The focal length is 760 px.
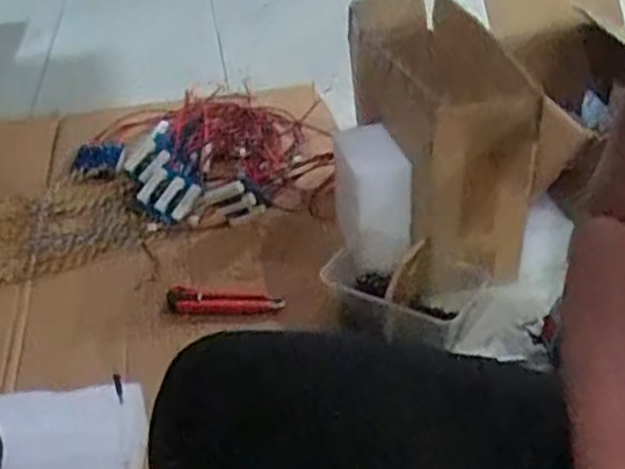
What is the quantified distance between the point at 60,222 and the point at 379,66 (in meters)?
0.538

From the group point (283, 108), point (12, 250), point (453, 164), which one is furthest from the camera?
point (283, 108)

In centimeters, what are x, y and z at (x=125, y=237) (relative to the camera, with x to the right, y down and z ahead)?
(-26.6, 0.4, 106.6)

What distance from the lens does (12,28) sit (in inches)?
73.02

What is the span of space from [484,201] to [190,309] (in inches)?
15.22

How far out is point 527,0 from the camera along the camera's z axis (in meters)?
1.246

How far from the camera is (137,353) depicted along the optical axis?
3.073ft

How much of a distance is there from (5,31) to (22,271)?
99.5 cm

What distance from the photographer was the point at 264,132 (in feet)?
4.052

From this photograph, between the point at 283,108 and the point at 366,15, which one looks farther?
the point at 283,108

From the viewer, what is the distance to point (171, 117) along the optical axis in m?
1.293

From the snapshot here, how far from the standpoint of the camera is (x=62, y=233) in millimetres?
1089

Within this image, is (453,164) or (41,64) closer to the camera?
(453,164)

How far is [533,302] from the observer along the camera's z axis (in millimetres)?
1025

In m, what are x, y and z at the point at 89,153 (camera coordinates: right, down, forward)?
(-0.388, -0.140, 1.298)

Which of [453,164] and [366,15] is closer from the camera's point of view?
[453,164]

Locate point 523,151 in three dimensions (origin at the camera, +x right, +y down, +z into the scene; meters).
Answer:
(0.240, -0.095, 0.877)

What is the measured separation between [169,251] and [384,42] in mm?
454

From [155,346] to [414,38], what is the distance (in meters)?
0.636

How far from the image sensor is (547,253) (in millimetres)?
1006

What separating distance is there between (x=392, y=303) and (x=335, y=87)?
2.065ft

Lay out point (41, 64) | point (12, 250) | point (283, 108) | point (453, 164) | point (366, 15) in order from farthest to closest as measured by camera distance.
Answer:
point (41, 64) → point (283, 108) → point (366, 15) → point (12, 250) → point (453, 164)

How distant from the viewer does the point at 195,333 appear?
94.8 cm
